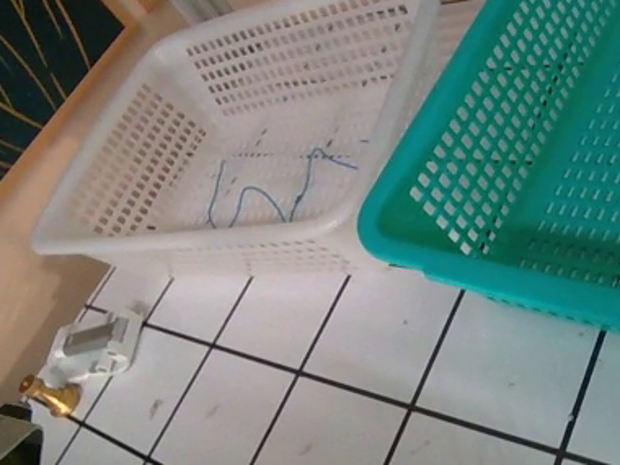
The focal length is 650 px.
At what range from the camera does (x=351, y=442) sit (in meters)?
0.403

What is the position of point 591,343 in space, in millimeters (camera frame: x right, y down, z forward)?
(162, 63, 352)

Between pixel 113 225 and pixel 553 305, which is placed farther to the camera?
pixel 113 225

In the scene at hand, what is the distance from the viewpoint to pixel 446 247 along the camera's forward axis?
39.2cm

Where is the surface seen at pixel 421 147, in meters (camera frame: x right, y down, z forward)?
(0.066, -0.049, 0.379)

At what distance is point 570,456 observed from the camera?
32.1 centimetres

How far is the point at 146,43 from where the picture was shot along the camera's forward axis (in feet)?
2.594

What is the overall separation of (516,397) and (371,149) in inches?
6.77

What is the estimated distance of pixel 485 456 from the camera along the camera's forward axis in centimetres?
34.8

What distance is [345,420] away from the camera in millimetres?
416

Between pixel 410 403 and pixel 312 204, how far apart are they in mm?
217

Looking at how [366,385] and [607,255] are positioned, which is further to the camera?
[366,385]

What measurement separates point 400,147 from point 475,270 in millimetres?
108

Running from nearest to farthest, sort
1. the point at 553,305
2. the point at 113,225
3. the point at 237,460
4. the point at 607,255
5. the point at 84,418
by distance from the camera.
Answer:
the point at 553,305 < the point at 607,255 < the point at 237,460 < the point at 84,418 < the point at 113,225

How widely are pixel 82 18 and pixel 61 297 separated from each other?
0.300m

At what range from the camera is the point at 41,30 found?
2.321 ft

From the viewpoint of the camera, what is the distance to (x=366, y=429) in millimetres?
402

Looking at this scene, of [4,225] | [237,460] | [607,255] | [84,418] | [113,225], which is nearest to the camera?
[607,255]

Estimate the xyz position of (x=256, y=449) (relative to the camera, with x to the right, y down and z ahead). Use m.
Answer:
(-0.037, 0.151, 0.443)

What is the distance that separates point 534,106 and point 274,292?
24.5 centimetres

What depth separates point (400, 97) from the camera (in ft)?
1.355

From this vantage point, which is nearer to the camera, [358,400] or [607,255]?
[607,255]

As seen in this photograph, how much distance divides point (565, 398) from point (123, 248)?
0.329m
